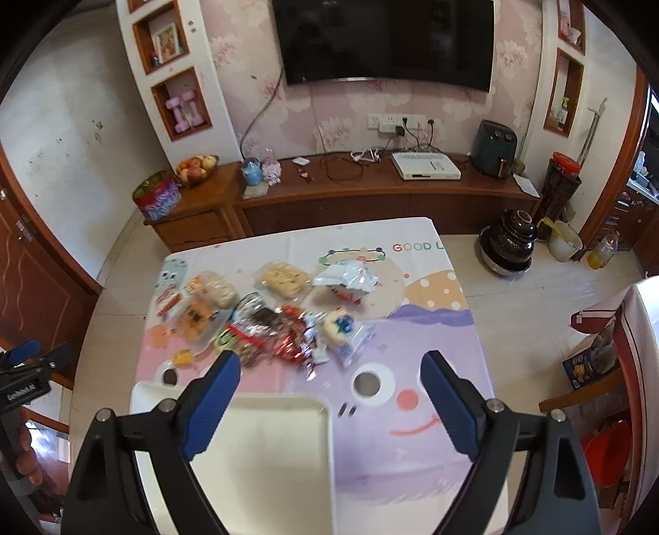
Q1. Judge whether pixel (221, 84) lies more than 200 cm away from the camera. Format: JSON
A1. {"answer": false}

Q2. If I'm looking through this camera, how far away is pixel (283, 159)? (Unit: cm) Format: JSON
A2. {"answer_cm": 134.9}

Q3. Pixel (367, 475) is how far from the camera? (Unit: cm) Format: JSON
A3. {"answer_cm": 27.0}

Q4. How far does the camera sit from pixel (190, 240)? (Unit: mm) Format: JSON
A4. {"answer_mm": 1168}

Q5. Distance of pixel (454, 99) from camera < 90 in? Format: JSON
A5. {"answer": true}

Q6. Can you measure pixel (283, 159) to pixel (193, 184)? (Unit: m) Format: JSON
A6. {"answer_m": 0.543}

